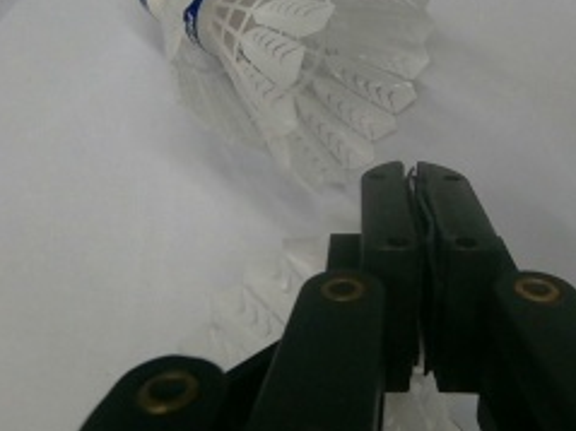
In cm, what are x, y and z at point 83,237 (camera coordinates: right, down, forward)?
(-6.6, 0.7, 18.5)

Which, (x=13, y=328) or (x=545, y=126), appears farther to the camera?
(x=13, y=328)

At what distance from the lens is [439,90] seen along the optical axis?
0.165 meters

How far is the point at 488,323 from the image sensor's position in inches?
2.85

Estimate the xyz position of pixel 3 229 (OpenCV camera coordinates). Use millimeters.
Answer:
(-95, 5, 194)

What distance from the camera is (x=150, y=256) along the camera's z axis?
17.7 cm

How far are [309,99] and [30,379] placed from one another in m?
0.124

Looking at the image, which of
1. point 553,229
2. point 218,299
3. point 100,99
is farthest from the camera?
point 100,99

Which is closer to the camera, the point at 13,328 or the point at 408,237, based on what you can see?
the point at 408,237

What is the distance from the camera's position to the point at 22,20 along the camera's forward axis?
21.4 centimetres

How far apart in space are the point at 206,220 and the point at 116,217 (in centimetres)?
3.1

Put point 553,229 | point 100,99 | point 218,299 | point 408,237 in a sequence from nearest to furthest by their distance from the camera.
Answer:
point 408,237
point 553,229
point 218,299
point 100,99

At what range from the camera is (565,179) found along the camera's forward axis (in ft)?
0.487

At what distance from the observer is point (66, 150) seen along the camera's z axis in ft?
0.640

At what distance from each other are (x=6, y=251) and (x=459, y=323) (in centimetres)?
16.4

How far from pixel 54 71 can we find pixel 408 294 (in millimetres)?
175

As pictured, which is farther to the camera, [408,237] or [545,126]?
[545,126]

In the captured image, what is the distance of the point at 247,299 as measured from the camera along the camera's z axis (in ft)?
0.534

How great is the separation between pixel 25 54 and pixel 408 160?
0.492ft

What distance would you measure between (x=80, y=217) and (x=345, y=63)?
0.102 m

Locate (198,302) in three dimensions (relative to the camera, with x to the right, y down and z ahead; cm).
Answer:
(-2.7, 2.7, 16.9)

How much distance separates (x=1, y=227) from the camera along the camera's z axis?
19.4cm

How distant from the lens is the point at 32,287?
18.5cm
